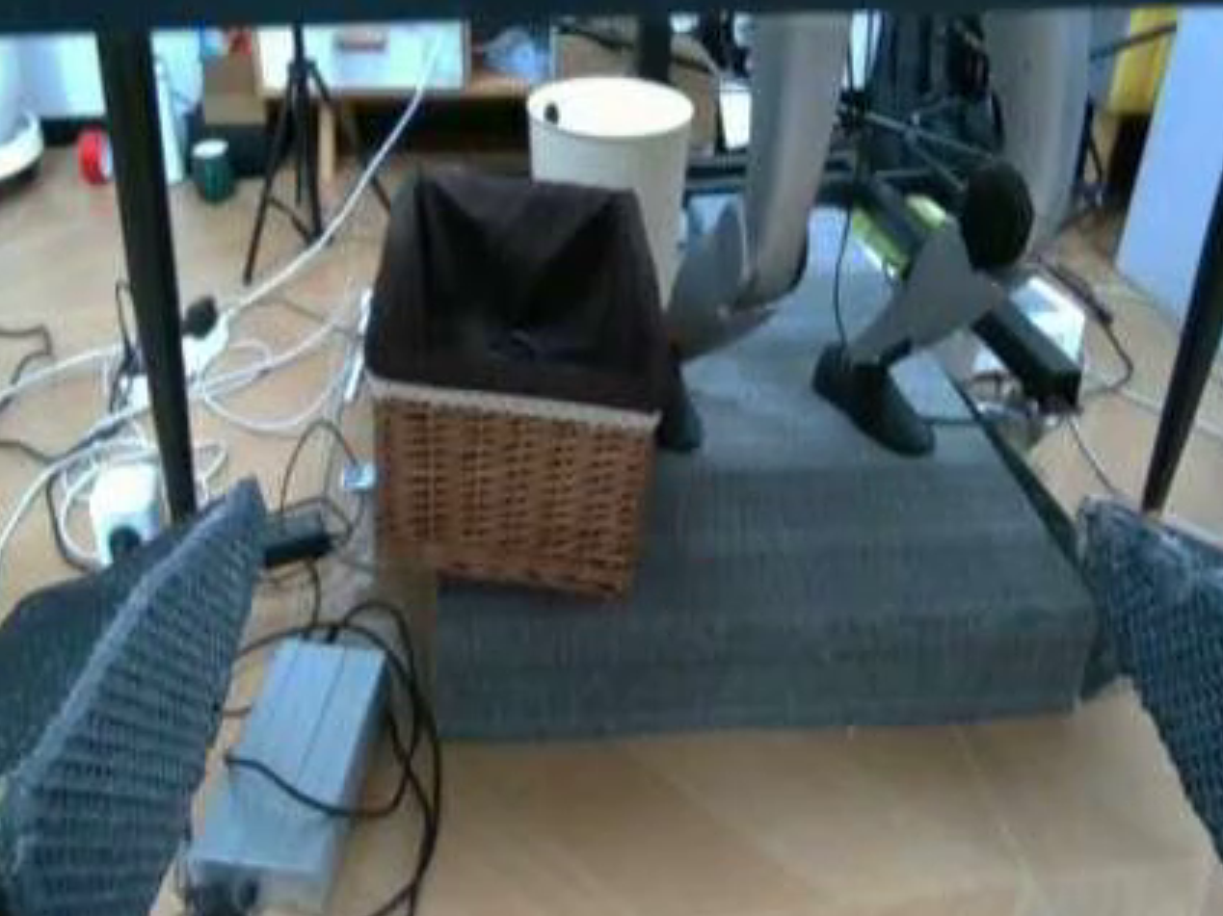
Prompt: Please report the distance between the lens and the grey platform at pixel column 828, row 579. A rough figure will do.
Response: about 1.12 metres

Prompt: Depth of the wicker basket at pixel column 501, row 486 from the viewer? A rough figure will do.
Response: about 1.02 metres

